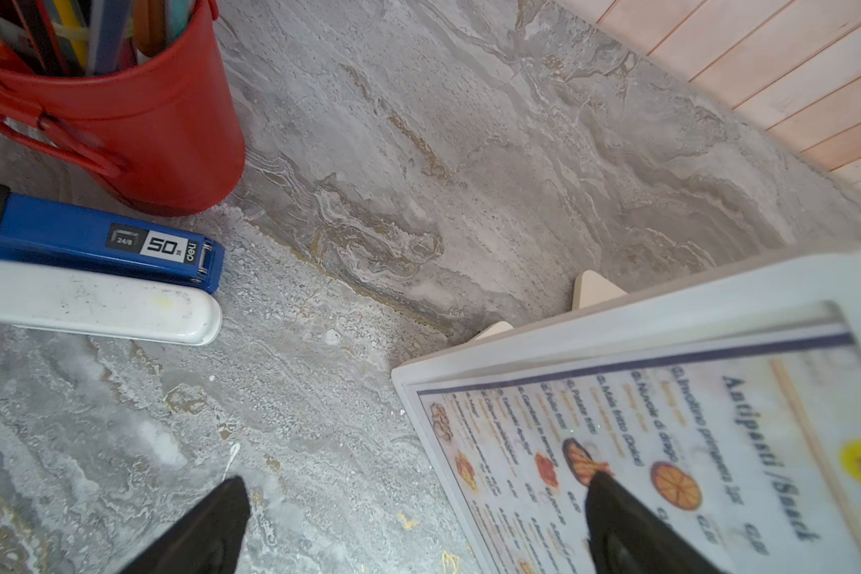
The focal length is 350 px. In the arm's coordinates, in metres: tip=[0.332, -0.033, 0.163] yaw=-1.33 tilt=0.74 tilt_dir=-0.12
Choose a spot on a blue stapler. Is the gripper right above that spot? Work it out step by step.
Blue stapler: pixel (50, 237)
Spot straight below the gripper: (349, 420)
Offset right in the picture ≈ -0.152 m
Offset up in the picture ≈ 0.091 m
Picture right, in the arm's axes = (cos(yaw), sin(yaw)) = (cos(-1.33), sin(-1.33)) = (0.238, -0.971)
Picture up, in the arm's axes = (-sin(yaw), cos(yaw)) = (0.971, 0.238)
Move = offset right · picture right + offset up · picture up = -0.152 · (0.238, -0.971) + 0.091 · (0.971, 0.238) = (0.052, 0.169) m
New position = tip + move = (0.332, -0.033) + (0.052, 0.169) = (0.384, 0.136) m
Length of the move = √(0.052² + 0.169²) = 0.177 m
Lined up (within 0.02 m)? 0.177 ≥ 0.02, so no
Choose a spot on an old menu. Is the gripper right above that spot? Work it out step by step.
Old menu: pixel (689, 424)
Spot straight below the gripper: (349, 420)
Offset right in the picture ≈ 0.077 m
Offset up in the picture ≈ 0.015 m
Picture right, in the arm's axes = (cos(yaw), sin(yaw)) = (cos(-1.33), sin(-1.33)) = (0.238, -0.971)
Picture up, in the arm's axes = (-sin(yaw), cos(yaw)) = (0.971, 0.238)
Move = offset right · picture right + offset up · picture up = 0.077 · (0.238, -0.971) + 0.015 · (0.971, 0.238) = (0.033, -0.071) m
New position = tip + move = (0.332, -0.033) + (0.033, -0.071) = (0.365, -0.104) m
Length of the move = √(0.033² + (-0.071)²) = 0.078 m
Lined up (within 0.02 m)? 0.078 ≥ 0.02, so no
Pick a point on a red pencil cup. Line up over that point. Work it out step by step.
Red pencil cup: pixel (143, 125)
Spot straight below the gripper: (349, 420)
Offset right in the picture ≈ -0.102 m
Offset up in the picture ≈ 0.126 m
Picture right, in the arm's axes = (cos(yaw), sin(yaw)) = (cos(-1.33), sin(-1.33)) = (0.238, -0.971)
Picture up, in the arm's axes = (-sin(yaw), cos(yaw)) = (0.971, 0.238)
Move = offset right · picture right + offset up · picture up = -0.102 · (0.238, -0.971) + 0.126 · (0.971, 0.238) = (0.098, 0.129) m
New position = tip + move = (0.332, -0.033) + (0.098, 0.129) = (0.430, 0.096) m
Length of the move = √(0.098² + 0.129²) = 0.162 m
Already lined up (within 0.02 m)? 0.162 ≥ 0.02, so no
